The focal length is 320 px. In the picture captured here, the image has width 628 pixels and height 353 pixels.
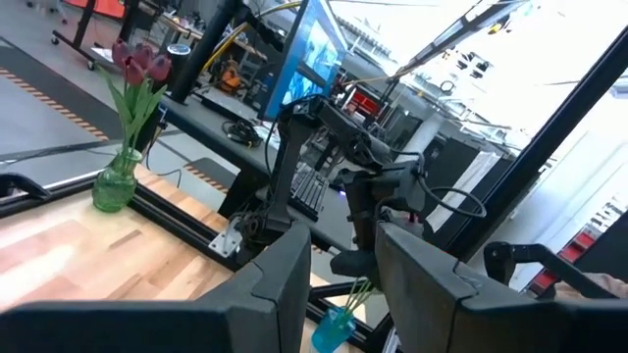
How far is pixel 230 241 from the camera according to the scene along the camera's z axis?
76.1 cm

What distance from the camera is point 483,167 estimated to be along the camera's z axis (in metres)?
4.55

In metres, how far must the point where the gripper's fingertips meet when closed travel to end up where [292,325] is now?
0.04

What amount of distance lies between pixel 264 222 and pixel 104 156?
225.6 centimetres

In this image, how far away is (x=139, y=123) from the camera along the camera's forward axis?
1.938 feet

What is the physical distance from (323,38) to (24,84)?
281.7 cm

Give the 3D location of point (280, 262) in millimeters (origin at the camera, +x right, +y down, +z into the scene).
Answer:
(-9, 19, 74)

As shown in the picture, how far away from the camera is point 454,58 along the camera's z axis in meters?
4.89

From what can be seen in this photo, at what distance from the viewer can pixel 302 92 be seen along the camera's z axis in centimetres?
117.7

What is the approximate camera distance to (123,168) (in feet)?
2.09

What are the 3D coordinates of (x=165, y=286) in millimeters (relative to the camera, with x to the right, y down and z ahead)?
(-278, 197, 578)

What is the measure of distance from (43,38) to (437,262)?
4.98 m

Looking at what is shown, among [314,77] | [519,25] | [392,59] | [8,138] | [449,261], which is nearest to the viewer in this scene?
[449,261]

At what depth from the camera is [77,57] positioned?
12.125ft

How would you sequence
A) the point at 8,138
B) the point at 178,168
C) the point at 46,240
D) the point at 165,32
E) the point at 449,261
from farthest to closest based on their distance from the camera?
the point at 165,32
the point at 178,168
the point at 8,138
the point at 46,240
the point at 449,261

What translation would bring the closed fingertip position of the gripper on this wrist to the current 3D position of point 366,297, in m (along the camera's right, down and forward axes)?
(0.091, 0.223, 0.540)

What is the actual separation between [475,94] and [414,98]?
919 millimetres

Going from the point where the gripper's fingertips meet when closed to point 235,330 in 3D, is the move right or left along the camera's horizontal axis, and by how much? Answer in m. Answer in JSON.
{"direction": "left", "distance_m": 0.019}

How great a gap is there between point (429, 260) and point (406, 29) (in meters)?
5.38

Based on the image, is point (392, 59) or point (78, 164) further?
point (392, 59)

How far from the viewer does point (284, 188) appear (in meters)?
0.71

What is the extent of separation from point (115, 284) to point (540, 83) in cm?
515.0

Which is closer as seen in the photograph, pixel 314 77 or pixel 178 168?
pixel 314 77

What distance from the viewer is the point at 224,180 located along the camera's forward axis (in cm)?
307.3

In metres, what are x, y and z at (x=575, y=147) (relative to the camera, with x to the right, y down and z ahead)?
(3.053, -0.377, 3.710)

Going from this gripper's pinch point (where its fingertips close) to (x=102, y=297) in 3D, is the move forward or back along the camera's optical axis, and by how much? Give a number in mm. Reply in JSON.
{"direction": "forward", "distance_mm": 383}
